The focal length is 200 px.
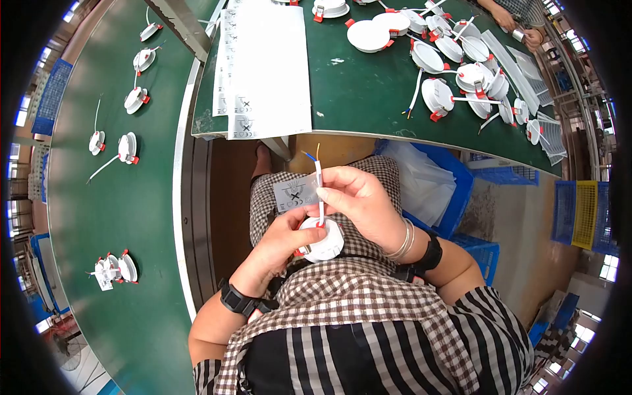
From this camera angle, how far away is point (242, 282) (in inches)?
10.17

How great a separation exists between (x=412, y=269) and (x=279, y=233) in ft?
0.646

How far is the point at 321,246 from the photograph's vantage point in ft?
0.931

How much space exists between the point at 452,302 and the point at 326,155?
96.5 centimetres

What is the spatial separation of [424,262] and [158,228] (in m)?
0.483

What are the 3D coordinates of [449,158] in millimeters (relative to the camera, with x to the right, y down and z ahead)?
(778, -223, 973)

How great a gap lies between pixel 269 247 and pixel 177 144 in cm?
26.7

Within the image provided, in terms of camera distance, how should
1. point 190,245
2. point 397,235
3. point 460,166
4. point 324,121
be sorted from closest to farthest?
point 397,235 < point 324,121 < point 190,245 < point 460,166

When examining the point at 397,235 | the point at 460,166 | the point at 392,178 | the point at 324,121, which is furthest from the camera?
the point at 460,166

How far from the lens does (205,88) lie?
0.286 metres

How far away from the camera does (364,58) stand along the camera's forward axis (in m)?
0.292

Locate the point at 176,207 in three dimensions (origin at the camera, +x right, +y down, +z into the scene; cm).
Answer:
(-26.4, 2.1, 31.6)

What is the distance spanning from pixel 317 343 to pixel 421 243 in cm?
17.8

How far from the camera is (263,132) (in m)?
0.286

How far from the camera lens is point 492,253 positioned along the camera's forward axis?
774mm

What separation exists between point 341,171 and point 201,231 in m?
0.350

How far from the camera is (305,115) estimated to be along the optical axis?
281mm

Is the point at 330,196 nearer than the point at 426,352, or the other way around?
the point at 426,352

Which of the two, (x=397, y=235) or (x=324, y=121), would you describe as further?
(x=324, y=121)

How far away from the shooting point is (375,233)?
8.82 inches

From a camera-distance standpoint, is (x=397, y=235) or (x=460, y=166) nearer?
(x=397, y=235)

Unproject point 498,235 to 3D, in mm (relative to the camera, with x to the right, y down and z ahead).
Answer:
(1556, 332, 1162)

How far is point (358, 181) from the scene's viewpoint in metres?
0.231
